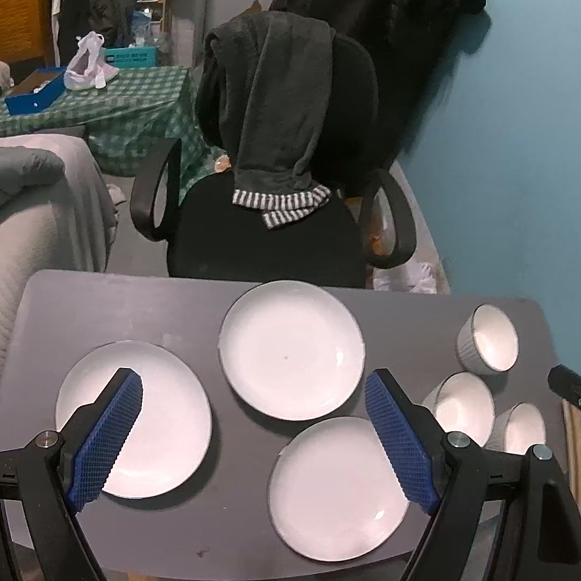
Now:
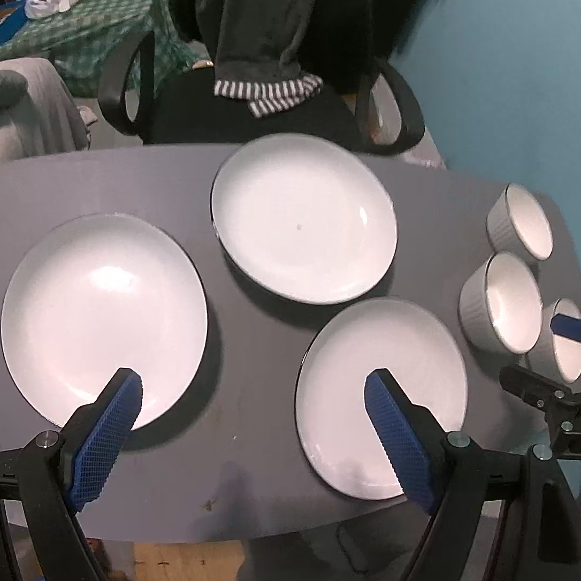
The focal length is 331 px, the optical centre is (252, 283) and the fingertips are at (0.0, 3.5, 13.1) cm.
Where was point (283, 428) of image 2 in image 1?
[261, 505]
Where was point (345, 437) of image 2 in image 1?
[310, 515]
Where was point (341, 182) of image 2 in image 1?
[323, 323]
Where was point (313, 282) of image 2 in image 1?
[292, 403]
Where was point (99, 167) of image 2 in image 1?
[132, 292]
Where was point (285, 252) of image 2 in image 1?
[273, 379]
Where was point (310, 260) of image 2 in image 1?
[291, 386]
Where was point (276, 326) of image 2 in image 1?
[261, 432]
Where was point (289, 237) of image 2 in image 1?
[278, 366]
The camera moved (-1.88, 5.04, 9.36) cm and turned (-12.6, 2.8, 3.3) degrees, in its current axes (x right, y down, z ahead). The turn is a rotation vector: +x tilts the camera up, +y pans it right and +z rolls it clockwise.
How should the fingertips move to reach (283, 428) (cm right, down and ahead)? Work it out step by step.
Match in image 1: (261, 505)
Lens distortion: too large to triangulate
Estimated depth ≈ 24.4 cm
Right of the camera ≈ 2.5 cm
Down from the camera ≈ 11.5 cm
Offset = (right, down, depth) - fingertips = (2.5, 11.5, 24.4) - (0.0, 3.5, 13.1) = (2.5, 8.0, 11.3) cm
Between the fingers? no
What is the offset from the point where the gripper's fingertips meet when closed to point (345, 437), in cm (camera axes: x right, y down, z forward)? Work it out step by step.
Match in image 1: (310, 515)
Lens distortion: too large to triangulate
Estimated depth ≈ 24.2 cm
Right of the camera ≈ 7.7 cm
Down from the camera ≈ 12.6 cm
Offset = (right, down, depth) - fingertips = (7.7, 12.6, 24.2) - (0.0, 3.5, 13.1) = (7.7, 9.1, 11.1) cm
Between the fingers? no
